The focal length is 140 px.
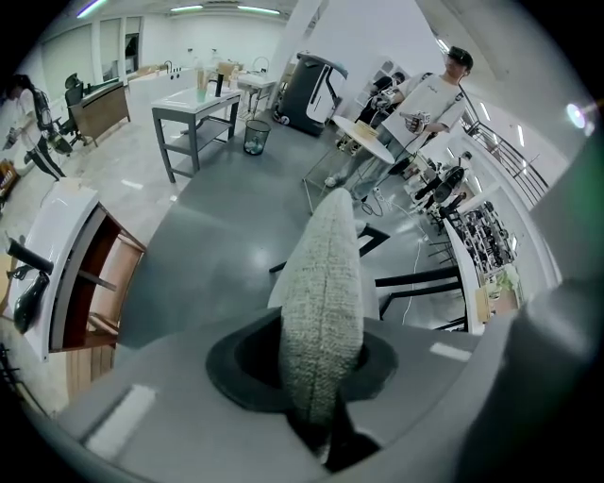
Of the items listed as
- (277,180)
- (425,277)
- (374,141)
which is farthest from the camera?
(277,180)

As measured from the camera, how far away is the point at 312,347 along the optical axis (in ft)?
0.212

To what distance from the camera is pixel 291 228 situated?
1.020 metres

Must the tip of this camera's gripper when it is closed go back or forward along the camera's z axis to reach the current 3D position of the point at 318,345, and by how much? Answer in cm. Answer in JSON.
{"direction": "back", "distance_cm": 4.6}

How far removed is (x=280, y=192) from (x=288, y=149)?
0.740 meters

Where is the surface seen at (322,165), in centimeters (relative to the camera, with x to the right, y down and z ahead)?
(28.4, -88.3, 158.8)

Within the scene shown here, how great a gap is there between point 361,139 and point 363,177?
596mm

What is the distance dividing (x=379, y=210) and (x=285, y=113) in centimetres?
188.9

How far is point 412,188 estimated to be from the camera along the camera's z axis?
3122mm

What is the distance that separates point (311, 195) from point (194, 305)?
118.5 centimetres

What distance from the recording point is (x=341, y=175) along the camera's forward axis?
1.385 meters

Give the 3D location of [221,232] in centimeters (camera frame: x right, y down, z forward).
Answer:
(-47.3, -3.8, 80.9)

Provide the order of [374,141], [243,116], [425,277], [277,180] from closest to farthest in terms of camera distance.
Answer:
[425,277] < [374,141] < [277,180] < [243,116]

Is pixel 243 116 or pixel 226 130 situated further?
pixel 243 116

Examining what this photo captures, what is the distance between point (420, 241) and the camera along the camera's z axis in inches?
75.62

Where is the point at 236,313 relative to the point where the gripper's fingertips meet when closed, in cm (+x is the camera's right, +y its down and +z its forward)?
(-33.4, 34.1, 55.3)

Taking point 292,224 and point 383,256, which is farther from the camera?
point 383,256

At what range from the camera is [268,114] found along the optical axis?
5.850ft

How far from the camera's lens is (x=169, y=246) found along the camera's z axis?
0.646m

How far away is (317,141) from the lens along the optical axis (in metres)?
1.895

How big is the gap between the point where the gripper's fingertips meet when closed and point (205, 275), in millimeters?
777

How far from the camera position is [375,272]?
46.90 inches

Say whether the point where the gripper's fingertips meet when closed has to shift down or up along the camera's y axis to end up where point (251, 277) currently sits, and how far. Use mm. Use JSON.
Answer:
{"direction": "down", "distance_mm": 170}

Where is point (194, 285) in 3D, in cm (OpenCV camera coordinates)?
(-54.6, 24.6, 63.3)

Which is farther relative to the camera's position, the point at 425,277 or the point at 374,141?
the point at 374,141

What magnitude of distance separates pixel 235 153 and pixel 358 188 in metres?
1.224

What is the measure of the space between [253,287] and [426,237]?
2960mm
